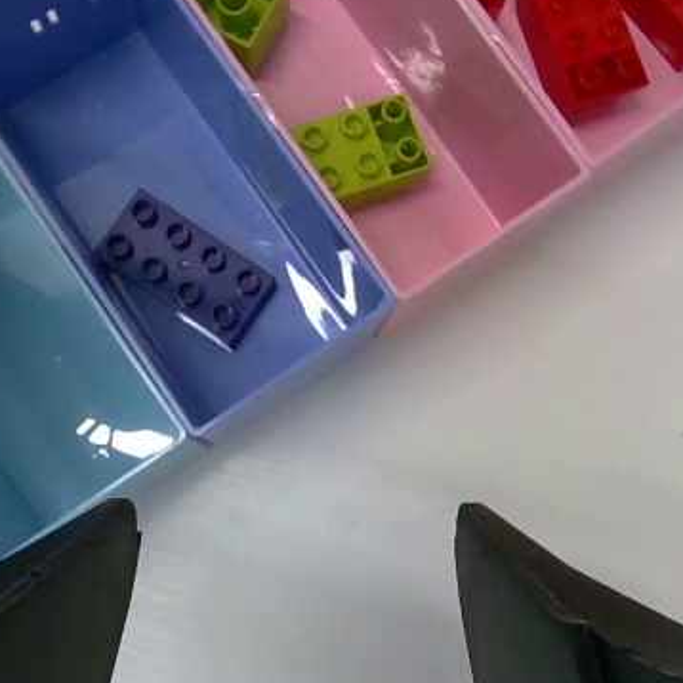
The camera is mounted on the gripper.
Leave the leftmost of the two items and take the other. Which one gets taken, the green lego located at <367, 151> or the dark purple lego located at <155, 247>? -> the green lego
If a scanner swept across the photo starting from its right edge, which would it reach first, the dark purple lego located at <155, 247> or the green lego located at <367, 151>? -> the green lego
